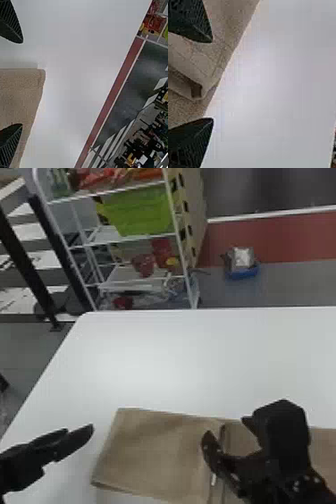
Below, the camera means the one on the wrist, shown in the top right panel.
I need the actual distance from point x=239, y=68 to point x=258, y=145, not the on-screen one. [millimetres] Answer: That's roughly 117 mm.
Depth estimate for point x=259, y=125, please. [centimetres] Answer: 36.6 cm, roughly.
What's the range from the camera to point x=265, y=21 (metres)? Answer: Looks like 0.400 m.
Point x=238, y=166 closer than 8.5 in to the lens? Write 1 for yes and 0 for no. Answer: 0
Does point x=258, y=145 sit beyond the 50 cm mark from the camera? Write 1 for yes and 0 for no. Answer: 0
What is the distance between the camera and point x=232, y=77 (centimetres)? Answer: It's roughly 33.6 cm from the lens.
